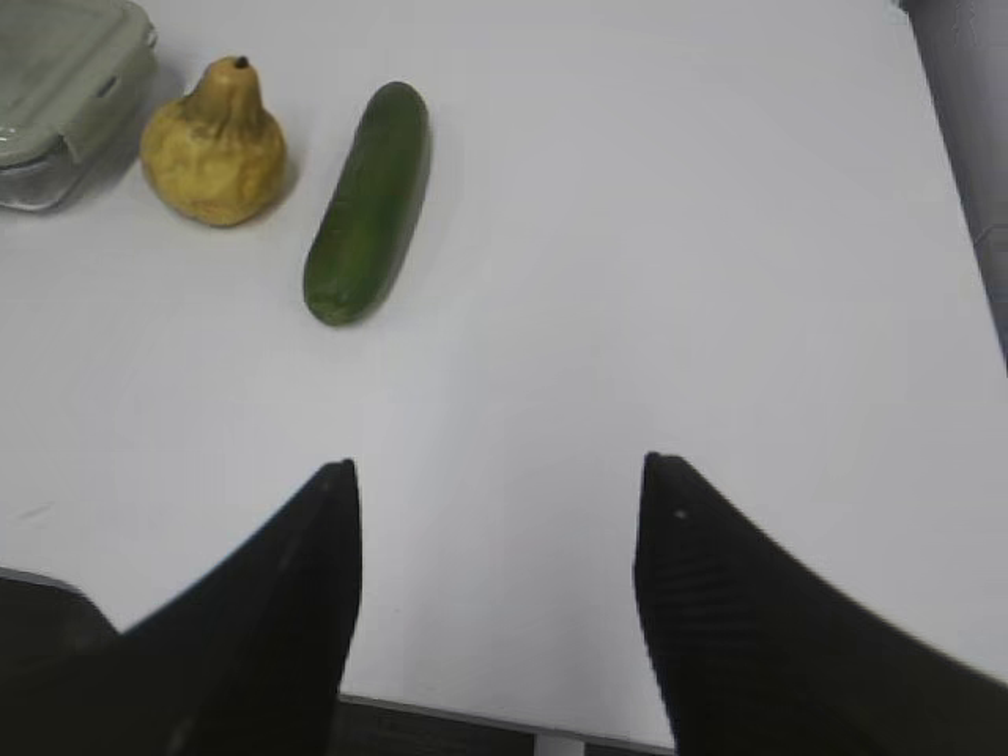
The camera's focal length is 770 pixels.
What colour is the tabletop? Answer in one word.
White
What's the depth of the cucumber located at (366, 199) in this frame in centimeters? Leave out the unit.
40.0
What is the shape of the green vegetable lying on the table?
Long and rounded
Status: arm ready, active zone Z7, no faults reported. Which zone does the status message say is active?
Zone Z7
the pear located at (214, 145) broader than 4 centimetres
Yes or no?
yes
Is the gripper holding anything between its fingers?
No, it's empty
